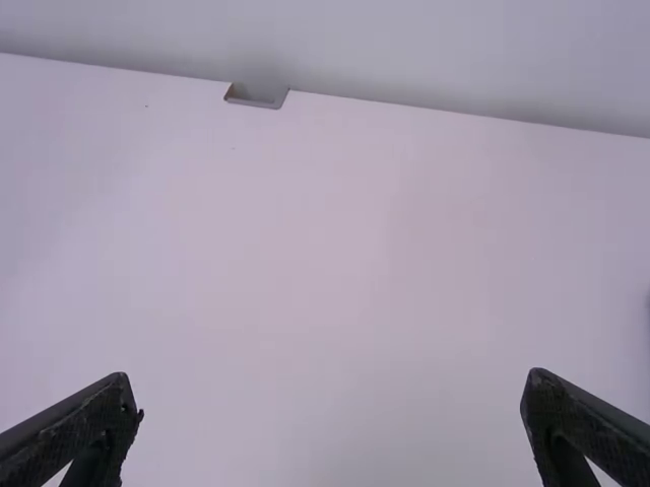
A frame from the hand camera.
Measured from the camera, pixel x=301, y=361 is 11 in away.
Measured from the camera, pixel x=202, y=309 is 12 in away.
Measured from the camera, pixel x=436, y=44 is 14 in away.
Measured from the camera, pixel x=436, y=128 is 15 in away.
